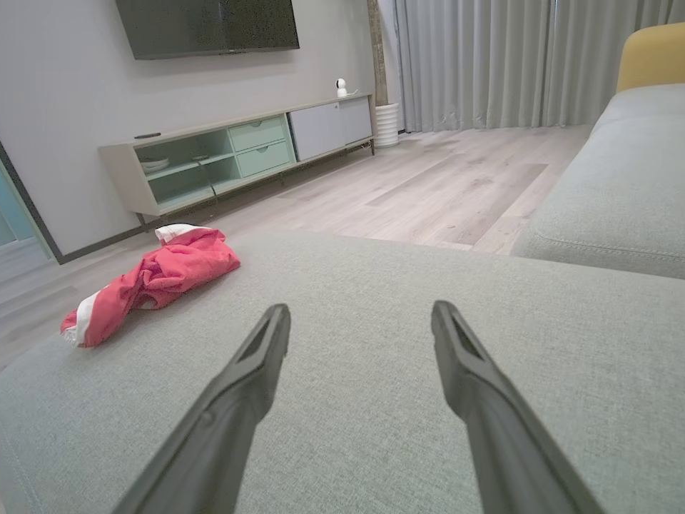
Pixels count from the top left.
How much extra depth does the point at column 105, row 376 have over the point at column 290, row 476, in metres? Leave out the unit.
0.14
What is the direct line distance between the point at column 613, row 386 and the point at column 624, row 71, in metres? Leave out the unit.
2.82
Guess how far the point at column 49, row 148 is from the lens. [metres] Leave out the unit.
1.81
In this picture, how far from the camera is the point at column 613, row 386, in metres? Leave out the unit.
0.22
